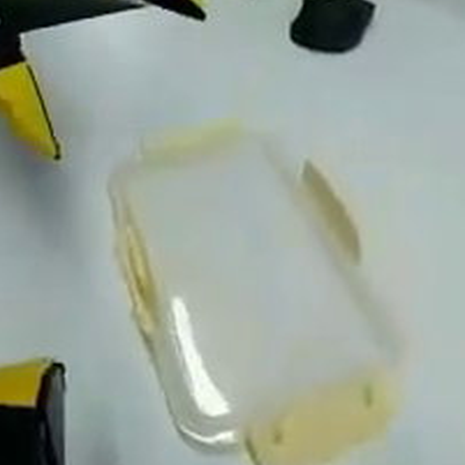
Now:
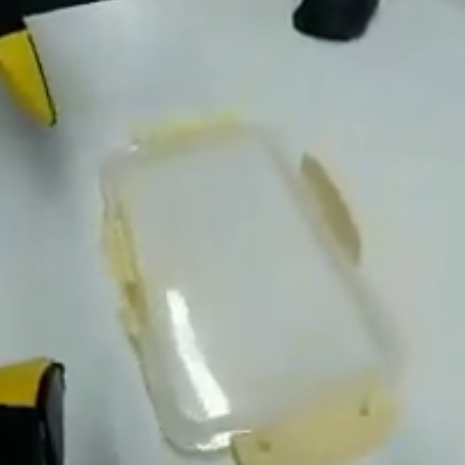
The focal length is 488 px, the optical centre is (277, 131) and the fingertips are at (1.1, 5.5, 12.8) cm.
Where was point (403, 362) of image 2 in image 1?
[403, 355]
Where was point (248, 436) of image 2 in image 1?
[262, 428]
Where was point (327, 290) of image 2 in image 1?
[328, 290]
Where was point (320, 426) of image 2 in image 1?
[328, 417]
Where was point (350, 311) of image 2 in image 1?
[351, 309]
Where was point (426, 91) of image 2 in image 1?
[421, 100]
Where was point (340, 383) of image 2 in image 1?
[341, 378]
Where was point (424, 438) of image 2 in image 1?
[427, 428]
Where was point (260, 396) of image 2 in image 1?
[261, 394]
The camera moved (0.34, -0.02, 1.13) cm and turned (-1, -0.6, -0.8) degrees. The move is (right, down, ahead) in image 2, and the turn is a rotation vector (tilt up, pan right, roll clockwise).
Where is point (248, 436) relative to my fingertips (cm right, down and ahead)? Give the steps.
In image 1: (262, 428)
Lens distortion: too large to triangulate
Estimated depth ≈ 16.7 cm
Right of the camera ≈ -1.2 cm
Down from the camera ≈ 12.1 cm
From the fingertips = (right, down, depth) − fingertips = (-1.2, 12.1, 16.7) − (1.1, 5.5, 12.8) = (-2.3, 6.6, 3.9) cm
If I closed now, would that point be between the fingertips? no
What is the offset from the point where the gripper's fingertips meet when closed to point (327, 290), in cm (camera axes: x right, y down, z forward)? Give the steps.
In image 1: (328, 290)
Lens distortion: small
Corrected for the turn = (328, 290) rotated by (1, 0.6, 0.8) degrees = (331, 282)
Shift in y = 282 − 290 = -8 px, too small to triangulate
Estimated depth ≈ 22.3 cm
Right of the camera ≈ 2.4 cm
Down from the camera ≈ 7.5 cm
From the fingertips = (right, down, depth) − fingertips = (2.4, 7.5, 22.3) − (1.1, 5.5, 12.8) = (1.3, 2.0, 9.5) cm
If I closed now, would that point be between the fingertips? no
